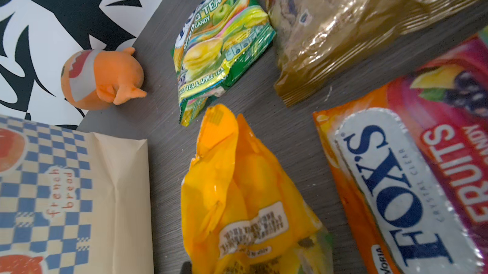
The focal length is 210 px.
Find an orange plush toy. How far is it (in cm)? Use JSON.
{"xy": [102, 77], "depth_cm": 34.8}
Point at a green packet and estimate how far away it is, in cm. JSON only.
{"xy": [227, 33], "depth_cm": 22.1}
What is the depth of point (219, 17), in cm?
22.9
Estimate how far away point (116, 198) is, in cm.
24.6
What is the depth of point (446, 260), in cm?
10.3
